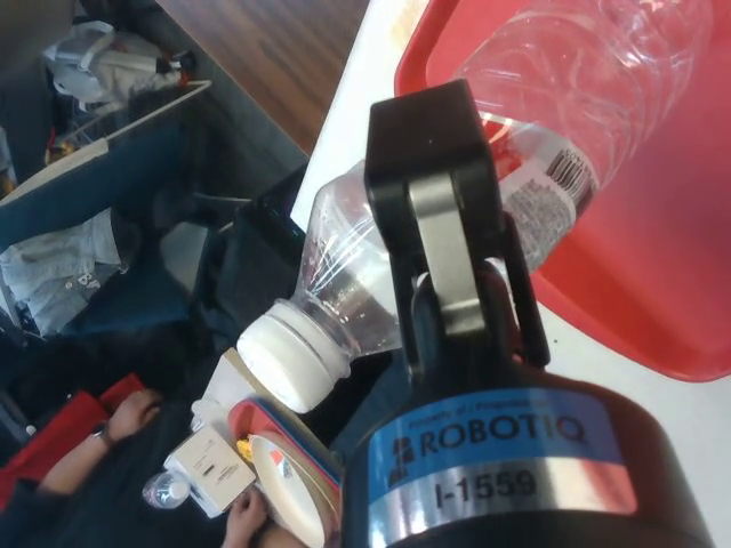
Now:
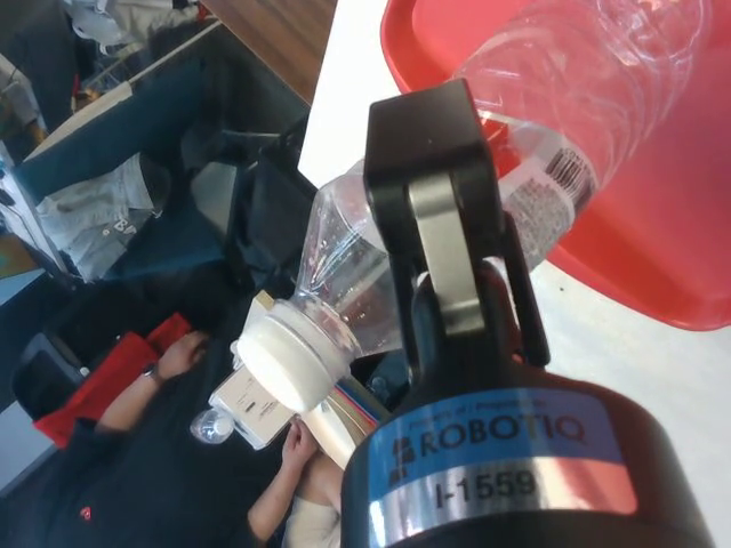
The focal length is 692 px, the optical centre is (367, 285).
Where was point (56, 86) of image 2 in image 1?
[30, 139]
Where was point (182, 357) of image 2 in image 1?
[133, 418]
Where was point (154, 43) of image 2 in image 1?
[134, 104]
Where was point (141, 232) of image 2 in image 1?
[104, 287]
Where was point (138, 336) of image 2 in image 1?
[90, 395]
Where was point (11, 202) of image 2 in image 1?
out of view
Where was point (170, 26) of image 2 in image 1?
[152, 89]
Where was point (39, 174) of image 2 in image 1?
[4, 223]
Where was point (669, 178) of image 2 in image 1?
[673, 228]
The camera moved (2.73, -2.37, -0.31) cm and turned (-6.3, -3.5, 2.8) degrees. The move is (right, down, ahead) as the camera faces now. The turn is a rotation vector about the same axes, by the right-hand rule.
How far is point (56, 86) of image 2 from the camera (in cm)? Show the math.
In image 1: (30, 139)
Lens distortion: small
Corrected for the turn = (30, 139) rotated by (6.3, 3.5, -2.8) degrees = (64, 79)
Disparity in x = 64 - 56 = 8 px, too small to triangulate
Estimated depth ≈ 224.8 cm
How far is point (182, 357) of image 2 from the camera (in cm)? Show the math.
In image 1: (133, 418)
Lens distortion: small
Corrected for the turn = (133, 418) rotated by (6.3, 3.5, -2.8) degrees = (187, 349)
Disparity in y = 349 - 357 = -8 px, too small to triangulate
Estimated depth ≈ 178.9 cm
